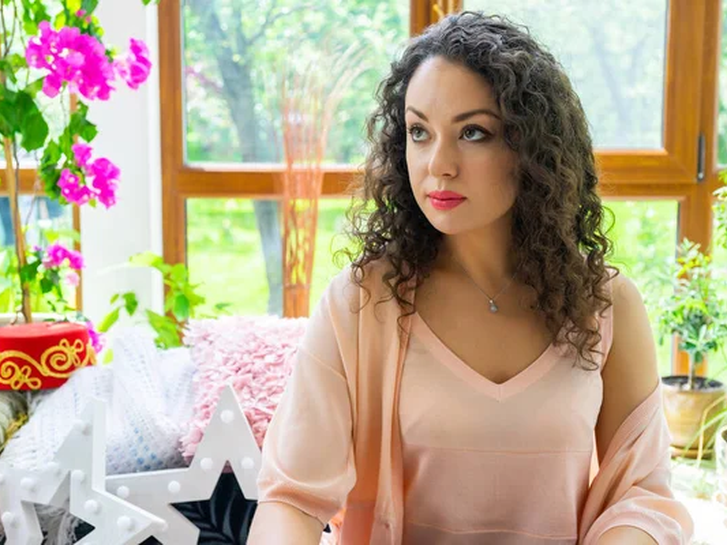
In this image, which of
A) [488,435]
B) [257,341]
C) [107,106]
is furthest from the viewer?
[107,106]

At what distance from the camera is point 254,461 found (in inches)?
55.0

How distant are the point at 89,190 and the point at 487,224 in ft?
3.50

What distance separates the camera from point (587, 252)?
135cm

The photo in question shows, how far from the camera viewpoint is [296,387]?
1.25 metres

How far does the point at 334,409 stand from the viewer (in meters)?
1.24

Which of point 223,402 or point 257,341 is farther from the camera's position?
point 257,341

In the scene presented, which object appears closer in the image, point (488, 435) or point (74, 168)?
point (488, 435)

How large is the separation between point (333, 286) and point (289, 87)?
5.26ft

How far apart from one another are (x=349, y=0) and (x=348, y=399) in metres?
1.89

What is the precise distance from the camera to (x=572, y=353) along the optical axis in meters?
1.27

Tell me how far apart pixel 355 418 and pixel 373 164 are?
0.39 metres

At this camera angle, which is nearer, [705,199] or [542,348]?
[542,348]

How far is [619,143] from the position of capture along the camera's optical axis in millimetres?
2965

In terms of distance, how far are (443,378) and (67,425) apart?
70 cm

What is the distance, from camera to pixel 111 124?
267 cm

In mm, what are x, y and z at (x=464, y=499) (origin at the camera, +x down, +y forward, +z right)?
(314, 1254, 140)

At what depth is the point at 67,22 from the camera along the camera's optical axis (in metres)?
1.91

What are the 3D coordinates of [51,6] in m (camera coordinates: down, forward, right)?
(-0.79, 2.69, -0.93)

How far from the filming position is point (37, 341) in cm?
177

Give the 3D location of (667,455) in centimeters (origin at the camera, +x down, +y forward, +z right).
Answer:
(26, 130, 44)

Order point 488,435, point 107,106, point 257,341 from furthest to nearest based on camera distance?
1. point 107,106
2. point 257,341
3. point 488,435

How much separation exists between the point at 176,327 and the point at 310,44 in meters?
0.99
